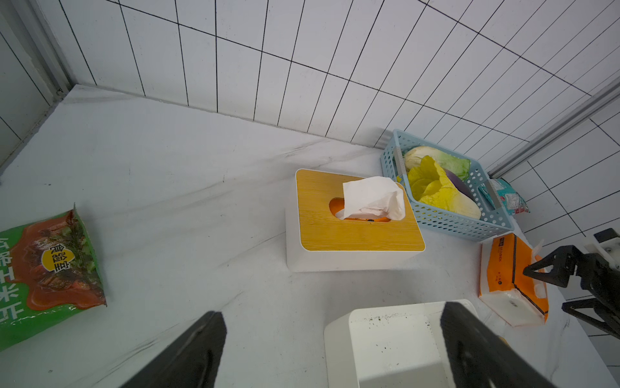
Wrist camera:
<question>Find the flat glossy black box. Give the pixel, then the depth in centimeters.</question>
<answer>Not in this picture.</answer>
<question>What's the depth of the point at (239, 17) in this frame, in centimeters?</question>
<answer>36.8</answer>
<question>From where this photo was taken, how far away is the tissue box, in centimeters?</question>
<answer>30.5</answer>
